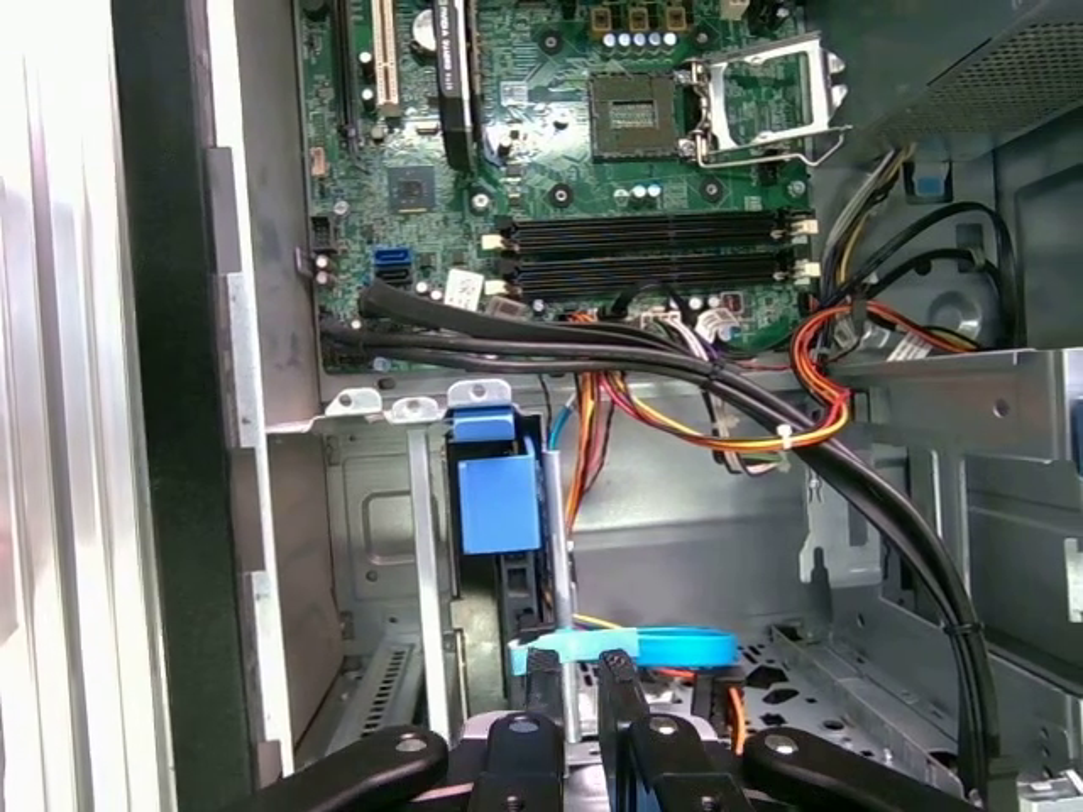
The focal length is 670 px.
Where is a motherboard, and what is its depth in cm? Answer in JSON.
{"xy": [501, 168], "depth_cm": 32.3}
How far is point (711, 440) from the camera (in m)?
0.25
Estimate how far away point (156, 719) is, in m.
0.33
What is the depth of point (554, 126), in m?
0.32
